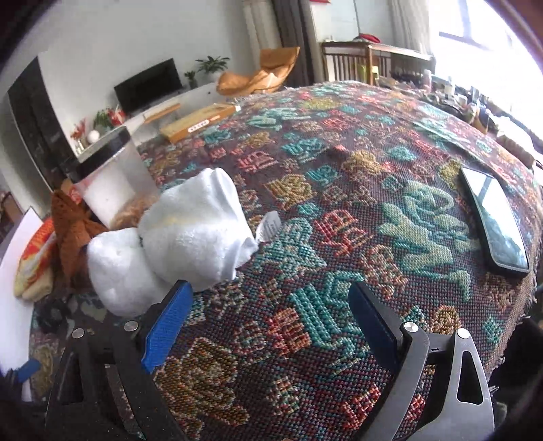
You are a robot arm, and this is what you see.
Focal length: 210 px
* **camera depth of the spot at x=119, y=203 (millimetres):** 169
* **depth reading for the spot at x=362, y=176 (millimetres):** 203
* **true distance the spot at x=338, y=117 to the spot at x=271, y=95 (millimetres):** 283
